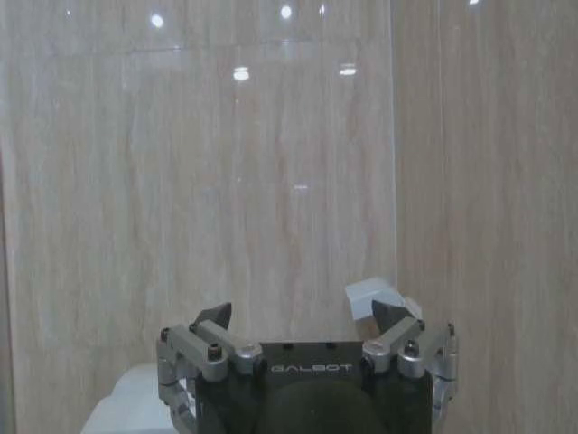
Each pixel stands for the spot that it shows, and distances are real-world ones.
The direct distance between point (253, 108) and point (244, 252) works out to 29.2 centimeters.
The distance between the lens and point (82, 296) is 77.6 centimeters.
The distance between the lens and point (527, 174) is 34.3 centimeters.
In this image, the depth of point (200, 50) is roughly 77.9 centimeters.
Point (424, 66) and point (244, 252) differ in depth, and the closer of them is point (424, 66).
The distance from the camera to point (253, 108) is 78.5 centimeters.
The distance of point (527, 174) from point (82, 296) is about 96.7 centimeters.
